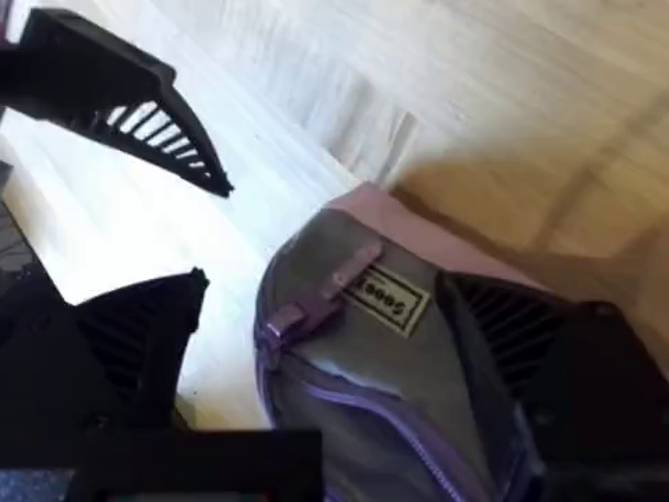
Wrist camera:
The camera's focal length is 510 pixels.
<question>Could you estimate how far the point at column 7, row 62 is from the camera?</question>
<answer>Approx. 19.2 centimetres</answer>
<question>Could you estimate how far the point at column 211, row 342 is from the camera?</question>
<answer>Approx. 40.0 centimetres</answer>
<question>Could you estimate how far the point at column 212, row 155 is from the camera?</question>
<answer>Approx. 23.6 centimetres</answer>
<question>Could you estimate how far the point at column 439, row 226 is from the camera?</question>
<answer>Approx. 23.7 centimetres</answer>
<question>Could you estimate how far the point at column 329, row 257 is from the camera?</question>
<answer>Approx. 22.5 centimetres</answer>
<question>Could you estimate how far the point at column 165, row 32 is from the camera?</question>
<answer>Approx. 36.7 centimetres</answer>
